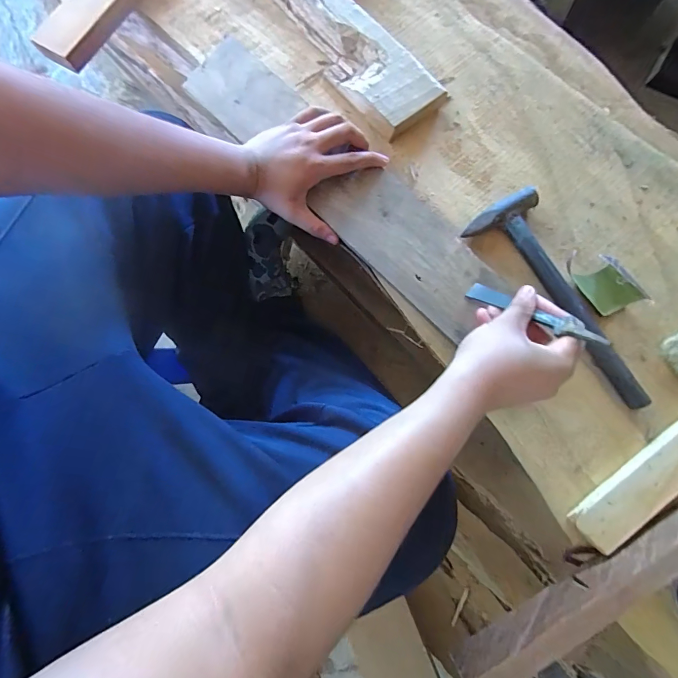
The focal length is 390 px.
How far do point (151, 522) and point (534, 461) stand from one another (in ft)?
1.220

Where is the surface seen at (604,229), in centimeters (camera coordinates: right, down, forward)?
(31.6, -13.1, 46.3)

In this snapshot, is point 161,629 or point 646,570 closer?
point 161,629

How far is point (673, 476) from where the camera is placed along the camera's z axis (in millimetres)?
385

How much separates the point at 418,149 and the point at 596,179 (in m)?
0.222

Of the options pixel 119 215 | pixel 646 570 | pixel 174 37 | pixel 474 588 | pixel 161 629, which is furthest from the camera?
pixel 474 588

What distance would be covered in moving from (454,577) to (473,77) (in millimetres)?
775

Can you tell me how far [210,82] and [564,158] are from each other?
0.462 metres

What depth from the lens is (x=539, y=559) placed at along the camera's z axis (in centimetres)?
63.3

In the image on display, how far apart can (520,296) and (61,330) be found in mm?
431

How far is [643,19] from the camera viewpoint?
84.5cm

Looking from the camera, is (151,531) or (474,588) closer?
(151,531)

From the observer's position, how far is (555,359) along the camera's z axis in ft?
1.025

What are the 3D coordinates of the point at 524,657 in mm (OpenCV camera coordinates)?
(157, 269, 328)

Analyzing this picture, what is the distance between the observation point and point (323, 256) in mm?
671

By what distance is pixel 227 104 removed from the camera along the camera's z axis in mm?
490

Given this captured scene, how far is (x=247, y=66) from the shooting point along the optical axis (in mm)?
492

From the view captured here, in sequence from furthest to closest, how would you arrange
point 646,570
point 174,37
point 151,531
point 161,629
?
1. point 174,37
2. point 646,570
3. point 151,531
4. point 161,629

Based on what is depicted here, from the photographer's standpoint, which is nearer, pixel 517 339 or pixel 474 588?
pixel 517 339

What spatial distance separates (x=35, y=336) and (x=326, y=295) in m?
0.475

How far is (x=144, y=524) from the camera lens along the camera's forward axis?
31.0 centimetres

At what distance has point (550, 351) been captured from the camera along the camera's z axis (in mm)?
318

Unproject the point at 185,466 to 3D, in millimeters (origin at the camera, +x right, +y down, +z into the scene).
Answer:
(-131, 109, 331)
